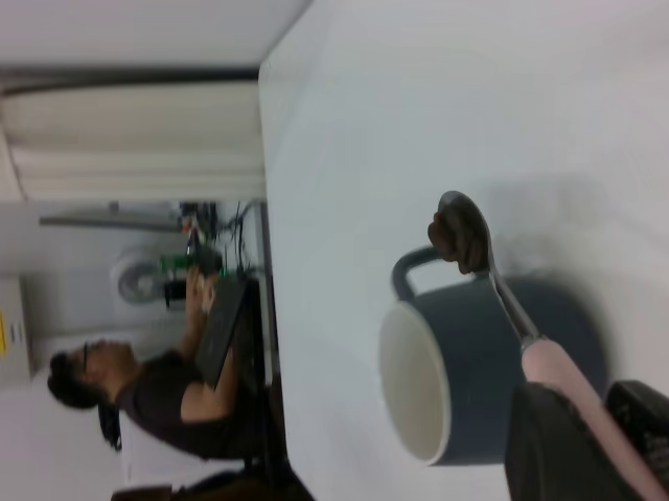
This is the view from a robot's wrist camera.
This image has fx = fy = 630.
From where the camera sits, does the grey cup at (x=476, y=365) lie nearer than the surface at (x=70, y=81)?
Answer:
yep
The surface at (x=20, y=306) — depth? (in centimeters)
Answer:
approximately 250.0 cm
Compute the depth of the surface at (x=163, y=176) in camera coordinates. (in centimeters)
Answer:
approximately 88.2 cm
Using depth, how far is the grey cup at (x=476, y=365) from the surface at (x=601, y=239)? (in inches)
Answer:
approximately 3.4 in
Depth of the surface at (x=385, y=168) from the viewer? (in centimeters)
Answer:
approximately 51.3 cm
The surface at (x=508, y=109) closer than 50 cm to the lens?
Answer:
yep
